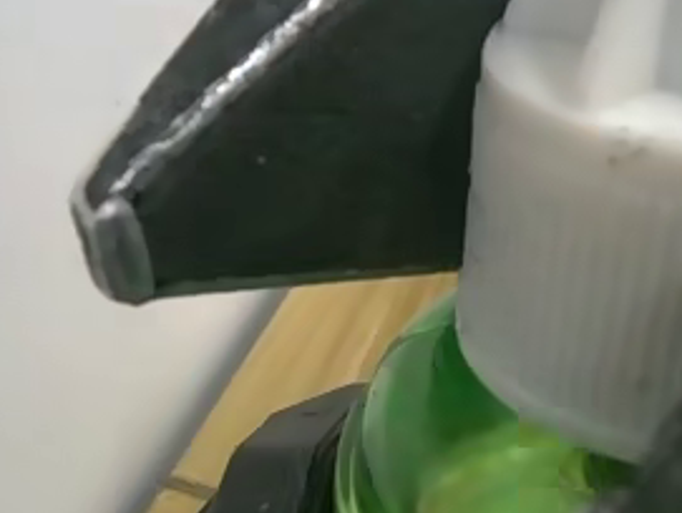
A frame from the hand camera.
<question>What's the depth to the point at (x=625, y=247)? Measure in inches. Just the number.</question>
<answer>2.0</answer>
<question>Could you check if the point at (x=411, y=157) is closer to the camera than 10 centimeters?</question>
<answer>yes</answer>
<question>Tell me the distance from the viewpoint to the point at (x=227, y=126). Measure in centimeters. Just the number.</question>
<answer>5.6</answer>
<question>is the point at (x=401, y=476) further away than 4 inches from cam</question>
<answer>no</answer>
